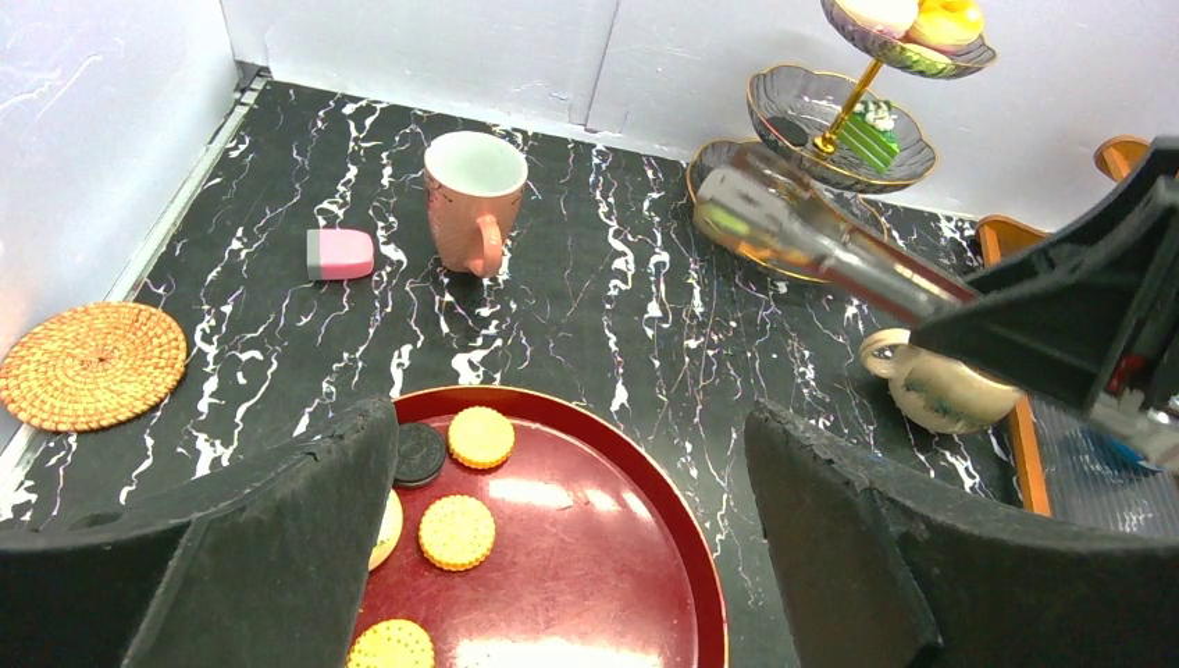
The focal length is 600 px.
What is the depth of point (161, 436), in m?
0.395
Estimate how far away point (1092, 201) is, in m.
0.796
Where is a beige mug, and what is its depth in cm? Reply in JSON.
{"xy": [477, 167], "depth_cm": 48.5}
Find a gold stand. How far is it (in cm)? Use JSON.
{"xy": [825, 142], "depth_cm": 59.7}
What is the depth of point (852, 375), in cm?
57.5
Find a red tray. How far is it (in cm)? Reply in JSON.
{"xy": [591, 592], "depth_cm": 39.3}
